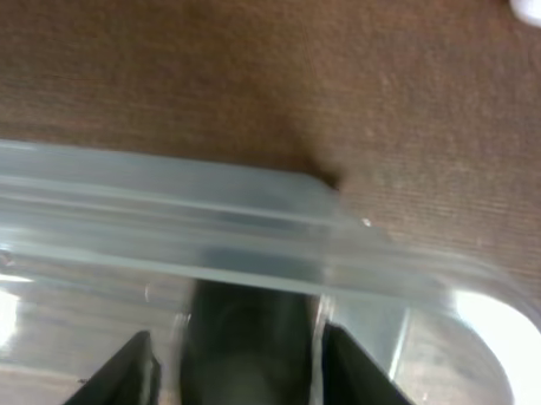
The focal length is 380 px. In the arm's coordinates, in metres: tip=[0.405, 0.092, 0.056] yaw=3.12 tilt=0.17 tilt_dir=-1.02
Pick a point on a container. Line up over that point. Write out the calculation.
Container: pixel (32, 247)
Spot straight below the gripper: (236, 263)
Gap right in the picture ~ -0.088 m
Gap up in the picture ~ -0.001 m
Picture right, in the arm's axes = (cos(yaw), sin(yaw)) = (cos(3.12), sin(3.12)) = (-1.000, 0.022)
Picture up, in the arm's axes = (-sin(yaw), cos(yaw)) = (-0.022, -1.000)
Move = gap right * picture right + gap up * picture up = -0.088 * (-1.000, 0.022) + (-0.001) * (-0.022, -1.000) = (0.088, -0.001) m
Target = tip + move = (0.405, 0.092) + (0.088, -0.001) = (0.493, 0.091) m
Distance to move = sqrt(0.088**2 + (-0.001)**2) = 0.088 m
Lined up before moving (within 0.02 m)? 0.088 >= 0.02, so no
